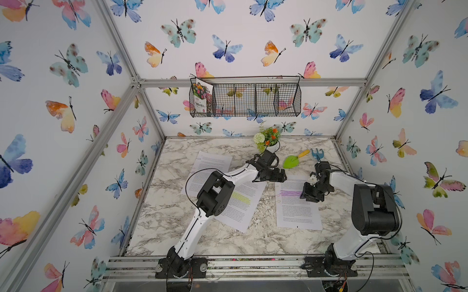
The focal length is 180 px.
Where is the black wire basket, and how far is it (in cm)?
(267, 95), 100.8 cm
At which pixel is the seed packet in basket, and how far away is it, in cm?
(201, 90), 89.6 cm
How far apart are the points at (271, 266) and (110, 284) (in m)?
0.644
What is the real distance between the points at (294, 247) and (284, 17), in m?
0.981
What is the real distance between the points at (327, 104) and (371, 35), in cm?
35.7
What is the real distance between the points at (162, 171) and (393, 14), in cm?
130.6
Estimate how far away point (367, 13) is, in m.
0.748
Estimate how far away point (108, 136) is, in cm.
71.9
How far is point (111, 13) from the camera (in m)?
0.739
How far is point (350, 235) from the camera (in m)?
0.575
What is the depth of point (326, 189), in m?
0.783
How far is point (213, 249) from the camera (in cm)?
80.4
